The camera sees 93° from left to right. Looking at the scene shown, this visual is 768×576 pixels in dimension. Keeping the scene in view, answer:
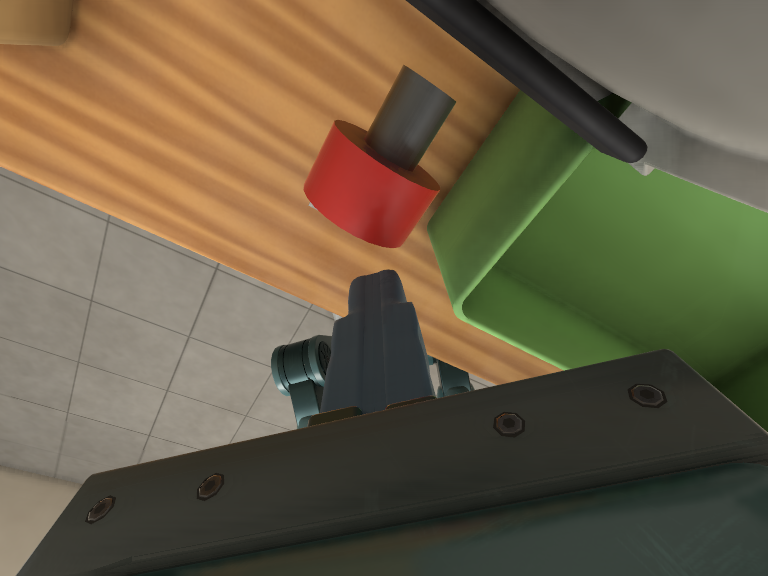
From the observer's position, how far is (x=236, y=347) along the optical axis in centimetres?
124.6

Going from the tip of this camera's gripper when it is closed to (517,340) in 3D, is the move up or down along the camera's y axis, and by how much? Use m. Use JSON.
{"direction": "down", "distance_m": 0.025}

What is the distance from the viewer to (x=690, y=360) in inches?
13.01

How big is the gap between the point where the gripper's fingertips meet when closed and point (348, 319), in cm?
3.5

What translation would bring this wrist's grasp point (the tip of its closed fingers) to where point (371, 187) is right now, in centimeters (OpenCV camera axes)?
(-0.2, -3.5, -3.3)

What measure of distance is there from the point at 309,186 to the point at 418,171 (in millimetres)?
43

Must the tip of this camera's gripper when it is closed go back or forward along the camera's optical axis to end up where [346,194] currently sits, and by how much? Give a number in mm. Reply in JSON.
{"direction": "back", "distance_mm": 31}

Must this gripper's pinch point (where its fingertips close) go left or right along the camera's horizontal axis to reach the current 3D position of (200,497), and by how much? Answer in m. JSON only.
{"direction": "left", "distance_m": 0.028}

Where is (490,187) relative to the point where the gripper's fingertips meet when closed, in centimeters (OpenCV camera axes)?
(5.7, -5.4, 3.5)

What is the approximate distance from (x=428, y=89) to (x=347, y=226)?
0.051 m

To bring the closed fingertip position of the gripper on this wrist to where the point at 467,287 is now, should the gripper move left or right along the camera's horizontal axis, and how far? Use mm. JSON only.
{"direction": "right", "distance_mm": 40}

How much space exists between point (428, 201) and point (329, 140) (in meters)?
0.041

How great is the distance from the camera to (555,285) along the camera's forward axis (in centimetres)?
28.2

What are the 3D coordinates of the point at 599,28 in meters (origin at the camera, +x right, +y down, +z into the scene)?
(0.040, -0.049, 0.068)

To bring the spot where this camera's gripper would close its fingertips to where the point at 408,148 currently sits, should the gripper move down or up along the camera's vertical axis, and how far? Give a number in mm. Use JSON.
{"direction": "up", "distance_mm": 50}

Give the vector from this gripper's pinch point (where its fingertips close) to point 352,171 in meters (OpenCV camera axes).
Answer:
(-0.008, -0.040, -0.034)

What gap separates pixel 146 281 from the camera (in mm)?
1096

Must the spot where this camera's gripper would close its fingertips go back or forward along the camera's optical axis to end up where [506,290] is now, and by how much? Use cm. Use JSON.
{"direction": "forward", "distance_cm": 8.8}

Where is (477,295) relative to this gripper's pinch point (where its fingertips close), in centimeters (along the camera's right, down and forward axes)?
(5.4, 0.2, 5.1)

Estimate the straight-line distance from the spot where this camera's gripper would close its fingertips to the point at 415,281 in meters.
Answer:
0.130
